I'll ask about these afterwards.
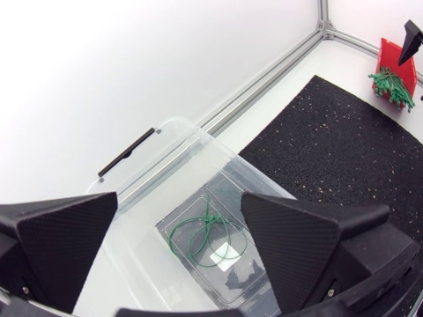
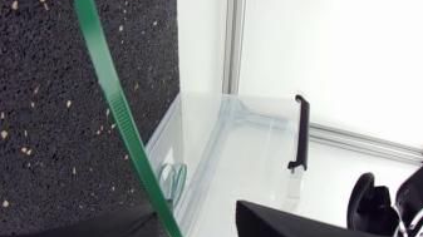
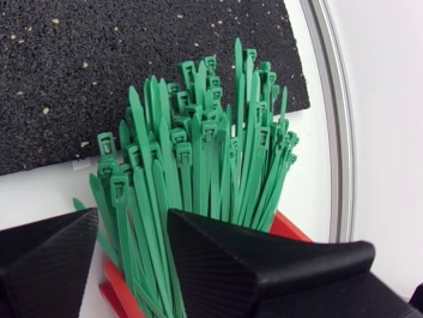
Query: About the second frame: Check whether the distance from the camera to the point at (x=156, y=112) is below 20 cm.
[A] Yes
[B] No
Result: B
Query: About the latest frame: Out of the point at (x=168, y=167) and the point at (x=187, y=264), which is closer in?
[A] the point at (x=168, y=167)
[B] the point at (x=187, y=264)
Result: B
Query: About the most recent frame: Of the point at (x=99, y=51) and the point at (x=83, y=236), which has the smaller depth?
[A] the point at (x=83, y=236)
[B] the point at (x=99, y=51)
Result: A
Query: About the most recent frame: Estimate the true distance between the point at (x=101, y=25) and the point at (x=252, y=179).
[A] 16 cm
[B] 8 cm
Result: A
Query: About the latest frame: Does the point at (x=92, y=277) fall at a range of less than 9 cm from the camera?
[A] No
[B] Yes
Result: A
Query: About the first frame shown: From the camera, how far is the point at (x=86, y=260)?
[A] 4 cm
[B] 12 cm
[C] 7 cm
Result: C
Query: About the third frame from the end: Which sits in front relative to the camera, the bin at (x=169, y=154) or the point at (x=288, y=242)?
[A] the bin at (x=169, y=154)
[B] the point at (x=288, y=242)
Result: B
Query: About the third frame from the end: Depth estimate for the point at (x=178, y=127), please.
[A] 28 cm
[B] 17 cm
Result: A
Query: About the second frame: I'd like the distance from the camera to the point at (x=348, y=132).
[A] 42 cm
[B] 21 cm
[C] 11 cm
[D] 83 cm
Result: D
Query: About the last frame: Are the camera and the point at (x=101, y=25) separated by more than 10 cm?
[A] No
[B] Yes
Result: B
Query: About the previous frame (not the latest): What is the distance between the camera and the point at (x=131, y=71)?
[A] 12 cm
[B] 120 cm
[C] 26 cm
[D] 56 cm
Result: C
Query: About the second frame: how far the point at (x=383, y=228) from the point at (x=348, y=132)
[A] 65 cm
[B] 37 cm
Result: A
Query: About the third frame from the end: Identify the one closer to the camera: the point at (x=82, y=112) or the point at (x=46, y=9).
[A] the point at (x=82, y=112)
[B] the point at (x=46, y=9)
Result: B
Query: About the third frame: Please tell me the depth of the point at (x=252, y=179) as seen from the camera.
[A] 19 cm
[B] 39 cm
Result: A
